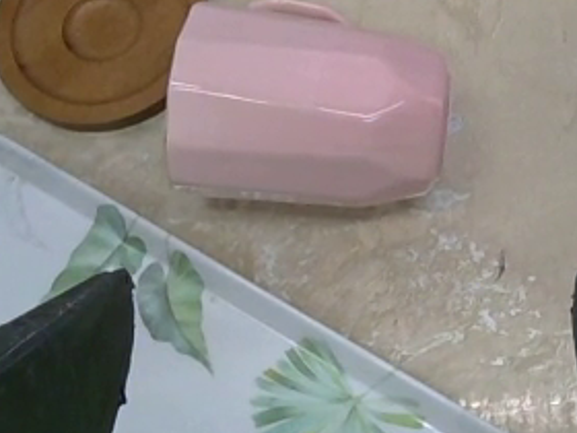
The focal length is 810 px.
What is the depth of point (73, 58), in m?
0.397
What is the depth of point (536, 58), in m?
0.408
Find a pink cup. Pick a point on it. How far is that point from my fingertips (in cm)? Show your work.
Where the fingertips would meet: at (349, 290), depth ≈ 14.8 cm
Pink cup: at (310, 104), depth ≈ 31.5 cm
Forward = object depth − fingertip depth = 31.5 − 14.8 = 16.7 cm
Right of the fingertips ≈ -2.5 cm
Down from the fingertips ≈ -4.5 cm
Distance = √(forward² + right² + down²) = √(16.7² + (-2.5)² + (-4.5)²) = 17.5 cm
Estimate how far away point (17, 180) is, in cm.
37.9
